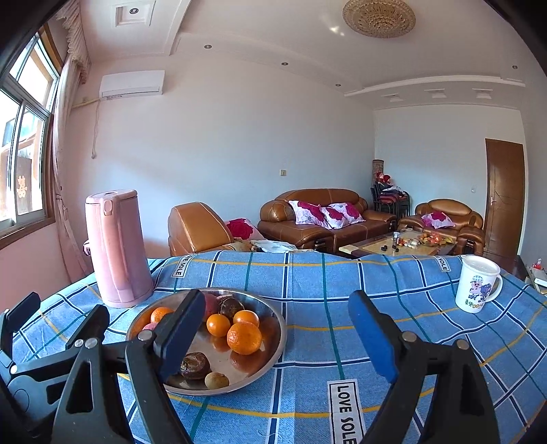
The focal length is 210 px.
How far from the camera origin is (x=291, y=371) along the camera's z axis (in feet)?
0.737

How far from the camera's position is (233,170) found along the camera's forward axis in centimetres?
257.3

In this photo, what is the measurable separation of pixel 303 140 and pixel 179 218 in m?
2.467

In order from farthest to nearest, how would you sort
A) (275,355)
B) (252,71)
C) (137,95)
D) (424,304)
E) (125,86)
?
(252,71) → (137,95) → (125,86) → (424,304) → (275,355)

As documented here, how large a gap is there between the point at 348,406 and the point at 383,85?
4.310 meters

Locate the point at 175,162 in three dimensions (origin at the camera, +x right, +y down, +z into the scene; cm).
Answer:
(-116.9, -85.9, 215.6)

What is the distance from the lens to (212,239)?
1.265 metres

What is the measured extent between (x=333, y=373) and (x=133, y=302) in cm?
39.2

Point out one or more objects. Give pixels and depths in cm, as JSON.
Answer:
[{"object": "tabletop", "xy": [342, 277], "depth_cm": 40.4}]

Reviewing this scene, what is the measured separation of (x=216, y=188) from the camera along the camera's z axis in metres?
2.498

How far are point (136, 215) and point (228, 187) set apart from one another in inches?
90.79

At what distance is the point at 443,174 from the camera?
2919 mm

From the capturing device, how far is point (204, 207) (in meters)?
1.484

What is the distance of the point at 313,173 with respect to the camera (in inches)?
128.86

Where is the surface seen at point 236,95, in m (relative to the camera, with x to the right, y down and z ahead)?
(-0.531, -1.895, 2.343)

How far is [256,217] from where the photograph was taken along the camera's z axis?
2867mm

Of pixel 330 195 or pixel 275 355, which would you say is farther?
pixel 330 195

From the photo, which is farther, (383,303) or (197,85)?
(197,85)
